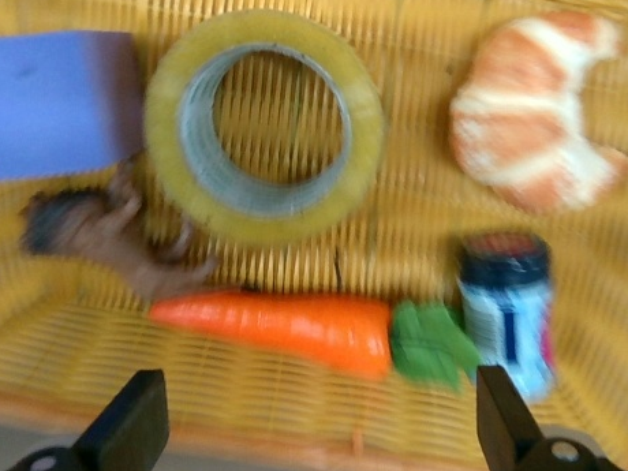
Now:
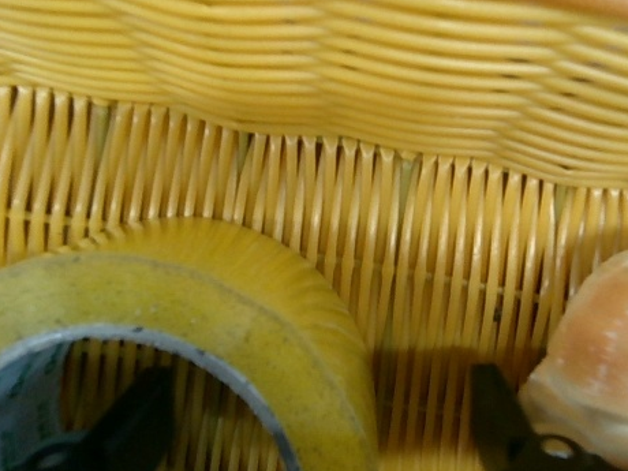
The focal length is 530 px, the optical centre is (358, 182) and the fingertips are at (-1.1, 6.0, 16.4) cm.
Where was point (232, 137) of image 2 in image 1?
out of view
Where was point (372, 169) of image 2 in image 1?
out of view
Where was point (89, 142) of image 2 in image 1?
out of view
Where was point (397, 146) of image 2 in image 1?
out of view
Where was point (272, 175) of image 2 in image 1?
out of view
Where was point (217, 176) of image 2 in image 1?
out of view
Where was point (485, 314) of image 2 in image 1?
[442, 68]
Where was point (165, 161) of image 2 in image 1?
out of view
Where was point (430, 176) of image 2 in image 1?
out of view
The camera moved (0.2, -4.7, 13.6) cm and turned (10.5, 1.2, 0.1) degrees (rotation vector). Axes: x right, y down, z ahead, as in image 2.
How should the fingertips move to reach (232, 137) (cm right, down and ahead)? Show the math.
Match in image 1: out of view, so can't triangulate
Estimated depth ≈ 15.2 cm
Right of the camera = (x − centre x) × depth / focal length = (232 − 358) × 15.2 / 530 = -3.6 cm
Down from the camera = (y − centre y) × depth / focal length = (137 − 182) × 15.2 / 530 = -1.3 cm
Offset = (right, down, depth) − fingertips = (-3.6, -1.3, 15.2) − (-1.1, 6.0, 16.4) = (-2.5, -7.3, -1.2) cm
Would the fingertips close on that exact spot? no
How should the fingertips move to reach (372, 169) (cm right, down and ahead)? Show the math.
Match in image 1: out of view, so can't triangulate
Estimated depth ≈ 15.1 cm
Right of the camera = (x − centre x) × depth / focal length = (372 − 358) × 15.1 / 530 = 0.4 cm
Down from the camera = (y − centre y) × depth / focal length = (169 − 182) × 15.1 / 530 = -0.4 cm
Offset = (right, down, depth) − fingertips = (0.4, -0.4, 15.1) − (-1.1, 6.0, 16.4) = (1.5, -6.4, -1.3) cm
Would the fingertips close on that exact spot? no
